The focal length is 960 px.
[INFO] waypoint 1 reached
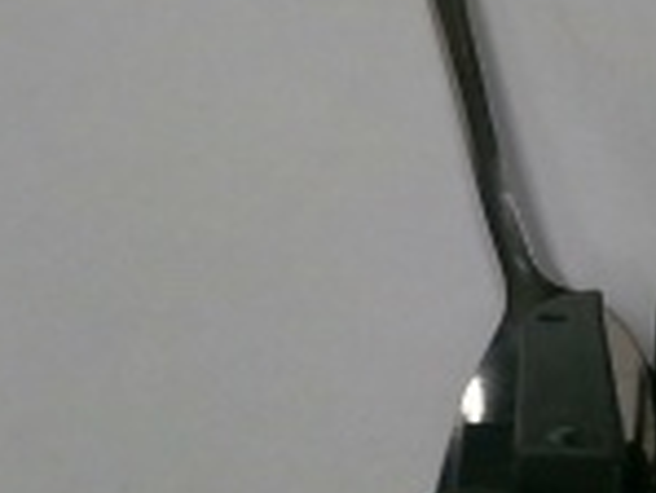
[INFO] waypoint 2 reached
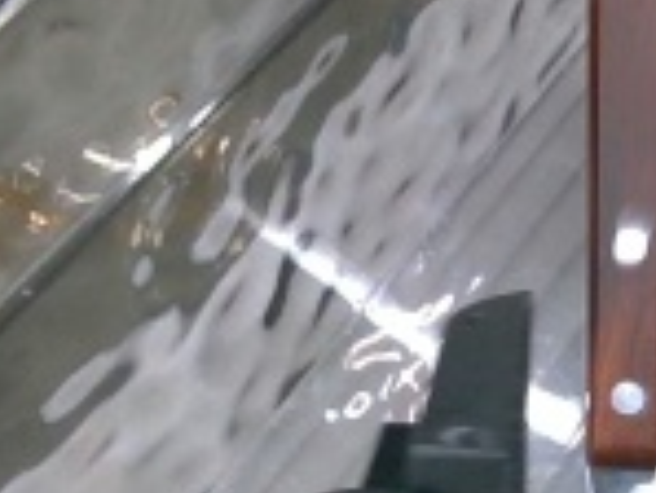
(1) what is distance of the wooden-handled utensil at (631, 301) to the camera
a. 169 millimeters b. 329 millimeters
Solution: a
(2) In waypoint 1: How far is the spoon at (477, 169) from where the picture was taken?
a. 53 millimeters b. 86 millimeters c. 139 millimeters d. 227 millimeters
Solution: c
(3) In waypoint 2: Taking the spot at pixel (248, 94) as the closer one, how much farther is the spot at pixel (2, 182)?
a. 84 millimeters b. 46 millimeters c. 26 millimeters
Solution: c
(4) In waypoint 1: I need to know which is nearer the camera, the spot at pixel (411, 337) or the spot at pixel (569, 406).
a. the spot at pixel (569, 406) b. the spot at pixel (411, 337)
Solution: a
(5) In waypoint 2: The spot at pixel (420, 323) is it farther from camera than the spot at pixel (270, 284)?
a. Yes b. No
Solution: a
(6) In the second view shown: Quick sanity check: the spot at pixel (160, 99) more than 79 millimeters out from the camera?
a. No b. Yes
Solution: b
